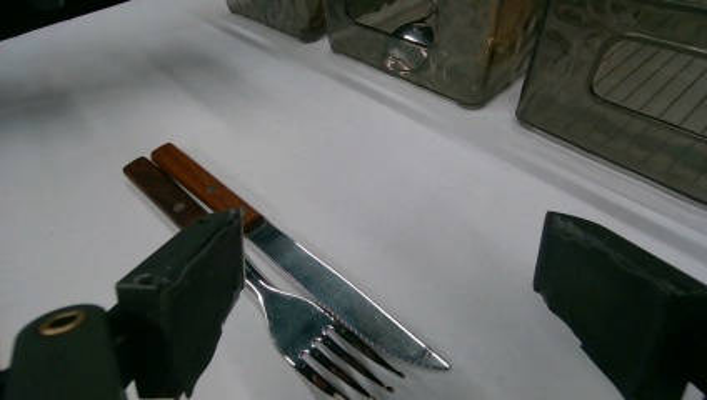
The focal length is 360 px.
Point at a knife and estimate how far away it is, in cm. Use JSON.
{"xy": [332, 290], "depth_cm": 15.5}
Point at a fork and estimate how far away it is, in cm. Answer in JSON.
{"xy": [302, 329], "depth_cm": 14.5}
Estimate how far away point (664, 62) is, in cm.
14.4
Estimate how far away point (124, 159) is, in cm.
24.1
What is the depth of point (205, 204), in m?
0.19
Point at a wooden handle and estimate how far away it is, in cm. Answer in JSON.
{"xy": [145, 175], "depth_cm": 20.7}
